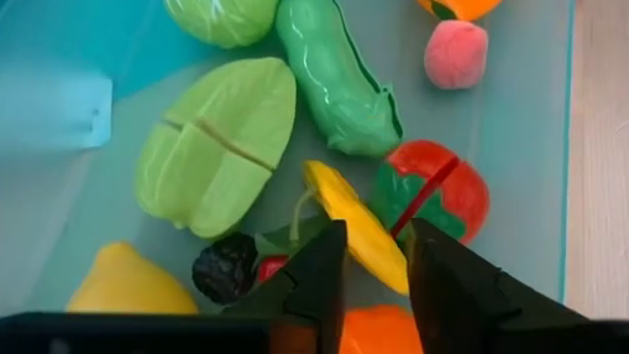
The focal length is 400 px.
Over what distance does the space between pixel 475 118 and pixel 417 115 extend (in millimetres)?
28

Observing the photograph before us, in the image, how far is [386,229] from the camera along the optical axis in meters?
0.140

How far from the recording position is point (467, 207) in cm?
13.1

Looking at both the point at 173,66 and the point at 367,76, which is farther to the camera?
the point at 173,66

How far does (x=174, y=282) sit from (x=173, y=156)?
1.69 inches

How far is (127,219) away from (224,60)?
0.276 ft

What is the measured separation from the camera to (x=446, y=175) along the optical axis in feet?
0.439

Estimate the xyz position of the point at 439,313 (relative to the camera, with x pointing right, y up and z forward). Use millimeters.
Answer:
(24, -26, 76)

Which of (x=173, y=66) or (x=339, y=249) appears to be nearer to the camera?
(x=339, y=249)

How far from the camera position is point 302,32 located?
6.44 inches

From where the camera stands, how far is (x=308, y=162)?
0.159 metres

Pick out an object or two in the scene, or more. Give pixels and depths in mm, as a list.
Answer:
- pea pod (339,69): 155 mm
- tomato (438,189): 132 mm

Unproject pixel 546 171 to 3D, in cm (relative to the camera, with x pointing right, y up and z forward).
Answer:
(10.6, 0.2, 17.5)

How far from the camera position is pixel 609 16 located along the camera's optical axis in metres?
0.202

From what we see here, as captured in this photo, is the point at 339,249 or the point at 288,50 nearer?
the point at 339,249

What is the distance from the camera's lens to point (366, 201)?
6.56 inches

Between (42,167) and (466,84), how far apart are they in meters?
0.184

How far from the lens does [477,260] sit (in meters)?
0.077
